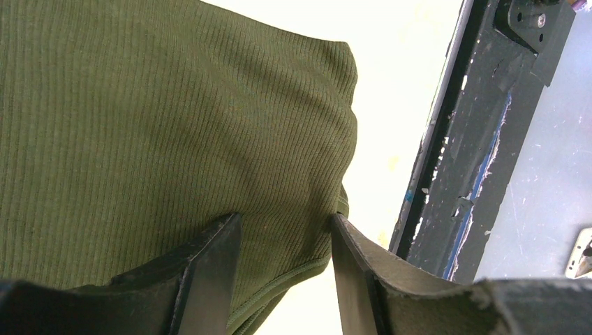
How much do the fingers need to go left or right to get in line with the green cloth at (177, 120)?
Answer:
Left 4cm.
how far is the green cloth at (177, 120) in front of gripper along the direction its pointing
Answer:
1cm.
